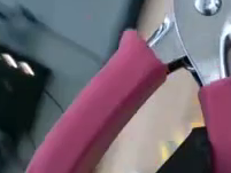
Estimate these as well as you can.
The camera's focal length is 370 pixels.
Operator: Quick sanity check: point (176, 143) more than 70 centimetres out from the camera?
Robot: no
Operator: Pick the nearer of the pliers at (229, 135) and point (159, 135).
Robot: pliers at (229, 135)
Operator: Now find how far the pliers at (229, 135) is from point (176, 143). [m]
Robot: 0.257
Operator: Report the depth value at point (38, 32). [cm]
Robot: 305.4
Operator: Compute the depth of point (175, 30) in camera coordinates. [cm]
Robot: 10.0
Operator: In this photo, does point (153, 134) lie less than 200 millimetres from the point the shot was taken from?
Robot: no
